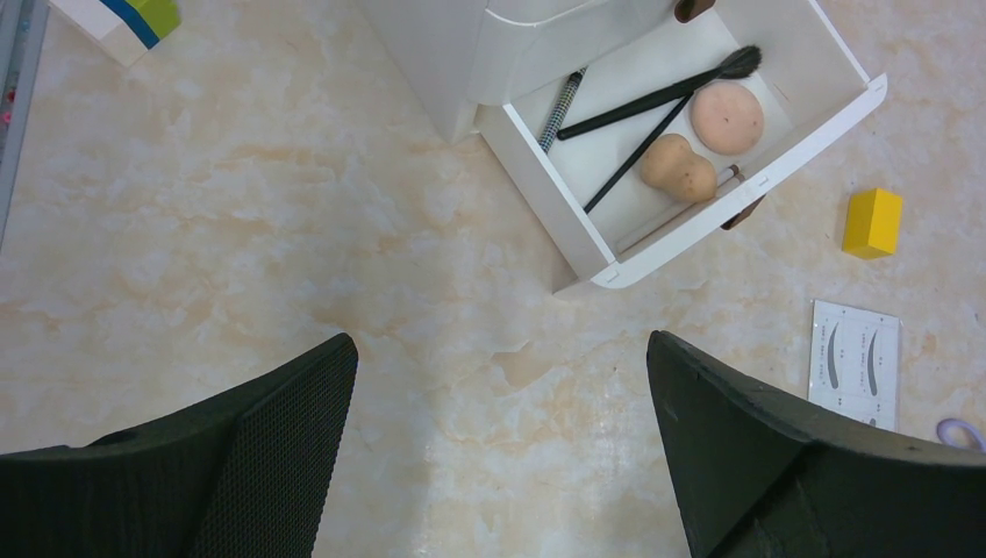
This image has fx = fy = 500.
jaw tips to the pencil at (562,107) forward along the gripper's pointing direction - 25.0 centimetres.
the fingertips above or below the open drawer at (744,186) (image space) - Below.
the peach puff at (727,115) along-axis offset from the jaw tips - 25.9 centimetres.
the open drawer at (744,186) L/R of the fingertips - Right.
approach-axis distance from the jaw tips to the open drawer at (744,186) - 16.6 centimetres.
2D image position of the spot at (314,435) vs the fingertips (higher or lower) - Lower.
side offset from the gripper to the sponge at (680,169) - Right by 12.1 centimetres.
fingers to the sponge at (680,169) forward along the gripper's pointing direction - 19.3 centimetres.
